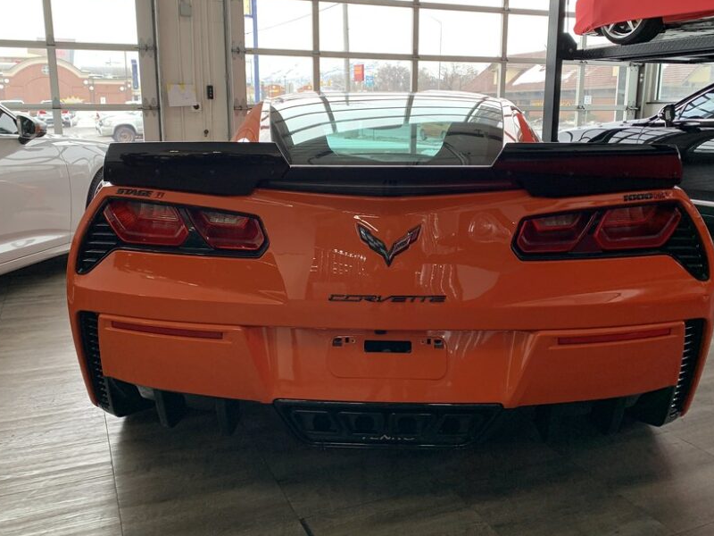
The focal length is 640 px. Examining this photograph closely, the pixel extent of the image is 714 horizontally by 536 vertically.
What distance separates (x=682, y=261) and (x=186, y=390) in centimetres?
128

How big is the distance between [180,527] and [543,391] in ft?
3.10

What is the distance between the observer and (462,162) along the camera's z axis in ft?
6.60

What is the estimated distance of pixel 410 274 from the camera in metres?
1.44

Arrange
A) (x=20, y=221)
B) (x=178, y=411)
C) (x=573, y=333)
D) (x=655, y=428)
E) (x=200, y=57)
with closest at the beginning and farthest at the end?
1. (x=573, y=333)
2. (x=178, y=411)
3. (x=655, y=428)
4. (x=20, y=221)
5. (x=200, y=57)

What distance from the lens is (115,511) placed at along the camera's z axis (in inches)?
65.8

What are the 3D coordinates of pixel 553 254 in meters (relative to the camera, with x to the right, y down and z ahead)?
(0.47, -0.03, 1.51)

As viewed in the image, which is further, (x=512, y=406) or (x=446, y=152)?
(x=446, y=152)

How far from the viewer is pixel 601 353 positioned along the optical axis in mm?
1518

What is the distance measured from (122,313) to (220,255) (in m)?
0.29

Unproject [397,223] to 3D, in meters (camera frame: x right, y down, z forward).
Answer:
(0.09, -0.10, 1.45)

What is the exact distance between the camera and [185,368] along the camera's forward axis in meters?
1.57

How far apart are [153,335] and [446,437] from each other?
0.76 meters

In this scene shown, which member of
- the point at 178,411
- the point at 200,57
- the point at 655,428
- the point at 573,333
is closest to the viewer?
the point at 573,333

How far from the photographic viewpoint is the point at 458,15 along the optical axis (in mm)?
9652

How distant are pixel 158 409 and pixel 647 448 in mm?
1468

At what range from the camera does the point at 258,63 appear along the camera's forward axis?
28.7 feet

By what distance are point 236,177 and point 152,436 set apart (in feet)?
3.28

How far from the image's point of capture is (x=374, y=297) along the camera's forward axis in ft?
4.73

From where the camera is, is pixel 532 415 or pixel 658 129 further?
pixel 658 129

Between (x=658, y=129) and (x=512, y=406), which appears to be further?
(x=658, y=129)

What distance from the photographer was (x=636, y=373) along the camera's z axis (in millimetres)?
1573

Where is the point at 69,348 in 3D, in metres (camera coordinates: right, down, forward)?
(-1.30, 0.37, 2.92)
